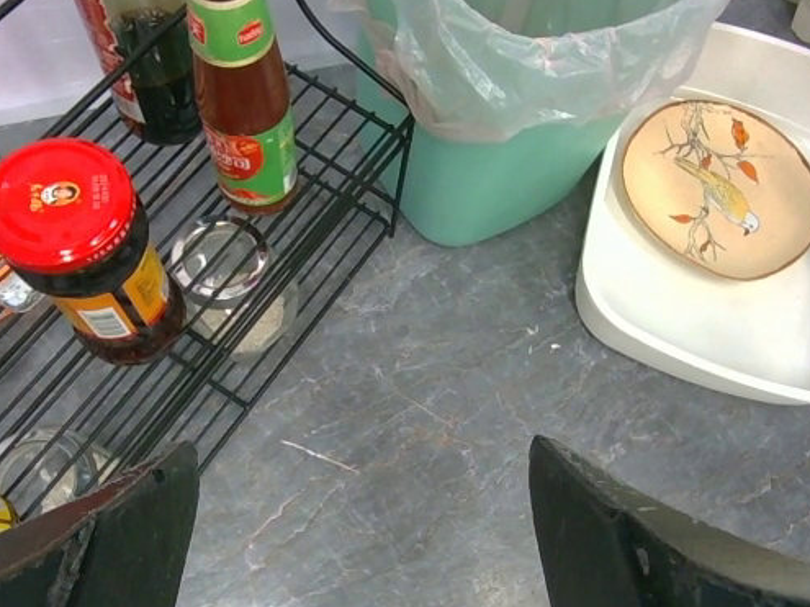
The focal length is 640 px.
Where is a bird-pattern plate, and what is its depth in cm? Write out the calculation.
Position in the image: (722, 167)
Opposite edges: (640, 126), (804, 251)
Apparent size = √((804 − 640)² + (251 − 126)²) = 206 px
Real size ≈ 19.5 cm
Distance from the camera = focal length × real size ÷ apparent size = 640 × 19.5 ÷ 206 = 60.6 cm
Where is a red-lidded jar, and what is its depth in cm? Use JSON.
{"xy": [59, 208], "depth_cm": 27.5}
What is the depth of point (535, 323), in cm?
58.2
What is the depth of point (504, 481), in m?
0.534
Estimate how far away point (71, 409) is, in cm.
52.5
